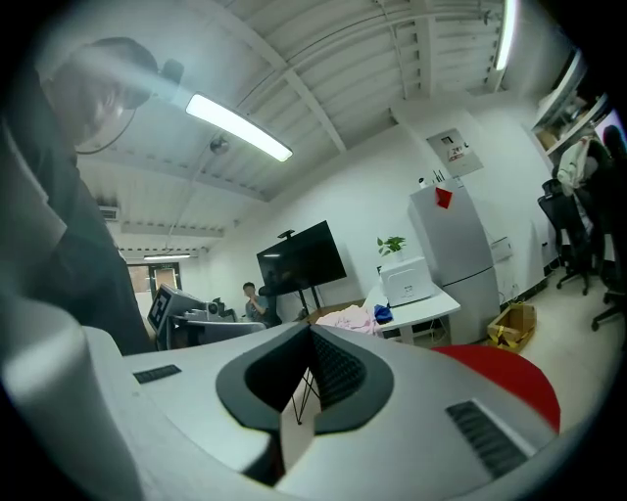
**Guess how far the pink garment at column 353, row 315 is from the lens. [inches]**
34.9 inches

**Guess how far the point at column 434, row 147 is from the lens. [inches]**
45.6 inches

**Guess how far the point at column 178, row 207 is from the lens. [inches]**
78.7 inches

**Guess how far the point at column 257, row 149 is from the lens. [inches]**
64.3 inches

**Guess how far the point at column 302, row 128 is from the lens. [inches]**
60.3 inches

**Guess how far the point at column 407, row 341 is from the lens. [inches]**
28.3 inches

